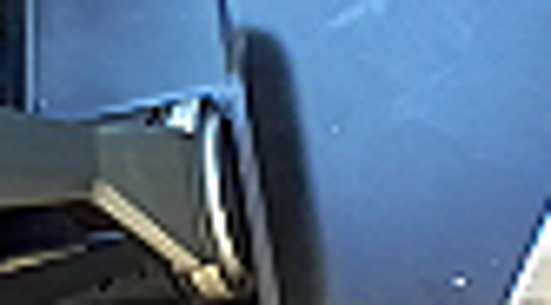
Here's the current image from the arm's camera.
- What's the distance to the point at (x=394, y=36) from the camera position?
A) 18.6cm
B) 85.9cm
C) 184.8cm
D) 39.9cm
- D) 39.9cm
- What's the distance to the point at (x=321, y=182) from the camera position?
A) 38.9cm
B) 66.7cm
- A) 38.9cm
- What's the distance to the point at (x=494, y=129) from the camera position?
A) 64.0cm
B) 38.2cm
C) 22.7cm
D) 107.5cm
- B) 38.2cm
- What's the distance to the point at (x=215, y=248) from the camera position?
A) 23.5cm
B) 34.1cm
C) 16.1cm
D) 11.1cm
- B) 34.1cm
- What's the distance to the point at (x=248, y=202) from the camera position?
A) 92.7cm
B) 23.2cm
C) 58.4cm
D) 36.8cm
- D) 36.8cm
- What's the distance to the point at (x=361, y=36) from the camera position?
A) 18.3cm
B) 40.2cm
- B) 40.2cm
